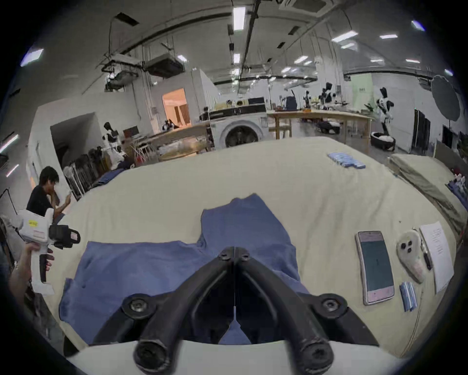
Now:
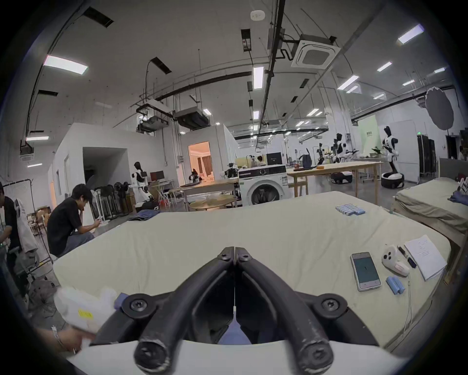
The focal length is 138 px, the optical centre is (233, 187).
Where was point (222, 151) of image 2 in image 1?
[199, 97]
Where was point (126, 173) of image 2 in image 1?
[98, 137]
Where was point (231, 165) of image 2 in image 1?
[206, 109]
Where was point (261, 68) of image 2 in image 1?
[242, 8]
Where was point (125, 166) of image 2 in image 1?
[96, 130]
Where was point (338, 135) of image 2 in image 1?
[328, 84]
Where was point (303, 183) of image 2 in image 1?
[286, 128]
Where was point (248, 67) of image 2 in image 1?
[228, 8]
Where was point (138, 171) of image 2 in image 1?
[109, 132]
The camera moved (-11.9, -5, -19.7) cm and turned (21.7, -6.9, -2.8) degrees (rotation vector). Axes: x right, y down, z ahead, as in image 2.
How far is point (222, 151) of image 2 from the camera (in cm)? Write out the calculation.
Match in image 1: (199, 97)
Lens distortion: too large to triangulate
Depth ≈ 656.9 cm
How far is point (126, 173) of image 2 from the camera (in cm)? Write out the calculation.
Match in image 1: (98, 137)
Lens distortion: too large to triangulate
Depth ≈ 423.1 cm
